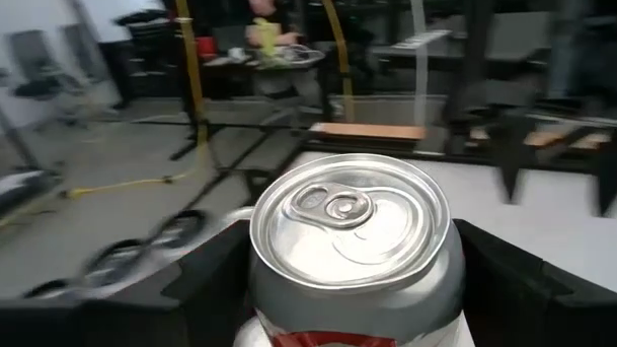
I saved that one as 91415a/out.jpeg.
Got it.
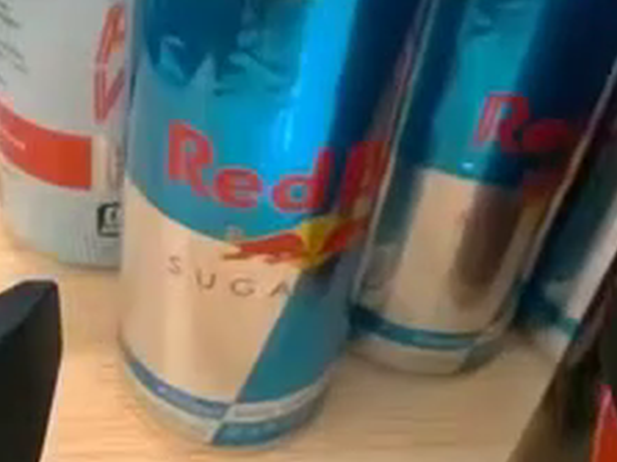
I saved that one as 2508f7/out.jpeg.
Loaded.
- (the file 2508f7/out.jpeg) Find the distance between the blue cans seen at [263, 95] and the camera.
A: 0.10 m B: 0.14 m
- B
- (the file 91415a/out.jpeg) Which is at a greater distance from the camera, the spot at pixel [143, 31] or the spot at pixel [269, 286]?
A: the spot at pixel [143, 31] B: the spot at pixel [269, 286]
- A
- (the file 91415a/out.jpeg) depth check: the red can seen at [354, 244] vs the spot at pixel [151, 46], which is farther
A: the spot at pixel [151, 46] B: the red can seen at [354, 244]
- A
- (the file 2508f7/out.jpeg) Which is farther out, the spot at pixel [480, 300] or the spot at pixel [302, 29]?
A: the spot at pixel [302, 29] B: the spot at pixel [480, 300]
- B
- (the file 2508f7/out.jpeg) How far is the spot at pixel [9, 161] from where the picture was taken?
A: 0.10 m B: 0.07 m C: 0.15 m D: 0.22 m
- D
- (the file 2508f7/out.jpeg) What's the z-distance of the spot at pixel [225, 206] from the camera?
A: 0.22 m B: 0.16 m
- B
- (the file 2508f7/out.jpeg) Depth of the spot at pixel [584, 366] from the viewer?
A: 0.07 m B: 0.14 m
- B
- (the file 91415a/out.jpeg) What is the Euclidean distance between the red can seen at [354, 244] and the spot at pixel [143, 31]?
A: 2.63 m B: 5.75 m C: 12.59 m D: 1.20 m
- A
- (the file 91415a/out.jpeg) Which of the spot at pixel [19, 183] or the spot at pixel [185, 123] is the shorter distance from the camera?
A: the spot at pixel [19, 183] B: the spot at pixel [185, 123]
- A
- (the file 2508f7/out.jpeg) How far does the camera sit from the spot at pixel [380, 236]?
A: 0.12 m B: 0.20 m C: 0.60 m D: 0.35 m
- B
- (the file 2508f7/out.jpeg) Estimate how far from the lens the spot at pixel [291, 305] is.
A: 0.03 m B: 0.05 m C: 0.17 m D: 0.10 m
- C
